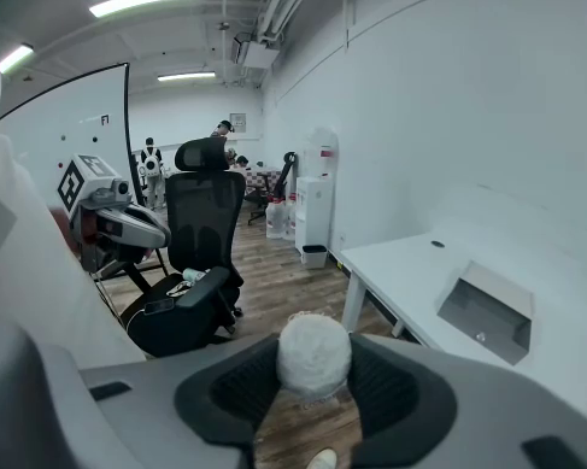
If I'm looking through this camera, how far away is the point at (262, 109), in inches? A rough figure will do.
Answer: Estimated at 169 inches.
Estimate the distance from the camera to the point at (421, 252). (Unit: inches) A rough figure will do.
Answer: 24 inches or so.
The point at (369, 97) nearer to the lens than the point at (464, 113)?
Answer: No.
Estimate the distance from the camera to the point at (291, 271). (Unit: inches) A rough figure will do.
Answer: Somewhere near 68 inches.
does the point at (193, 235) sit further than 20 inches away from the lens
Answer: Yes.
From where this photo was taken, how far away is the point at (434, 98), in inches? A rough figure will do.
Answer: I'd say 25 inches.
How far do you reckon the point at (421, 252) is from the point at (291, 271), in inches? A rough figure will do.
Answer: 50 inches or so.
